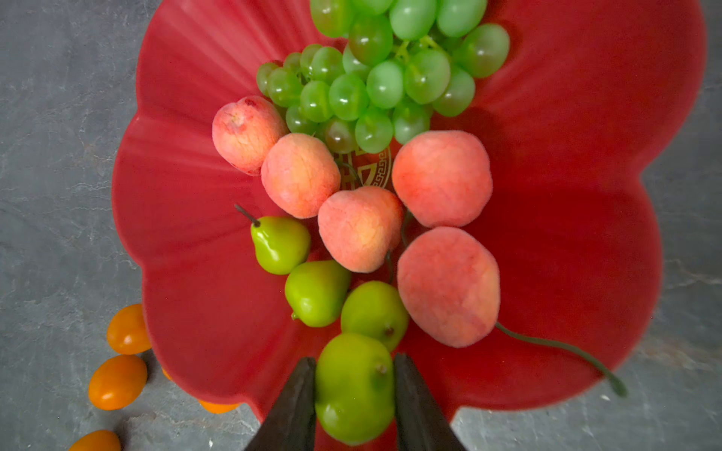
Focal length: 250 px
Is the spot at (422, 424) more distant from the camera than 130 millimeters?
No

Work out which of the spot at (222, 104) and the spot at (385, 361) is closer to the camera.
The spot at (385, 361) is the nearer one.

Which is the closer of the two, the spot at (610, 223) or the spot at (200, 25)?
That would be the spot at (610, 223).

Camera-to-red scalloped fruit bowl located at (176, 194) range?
Roughly 155 millimeters from the viewpoint.

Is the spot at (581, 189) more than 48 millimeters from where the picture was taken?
Yes

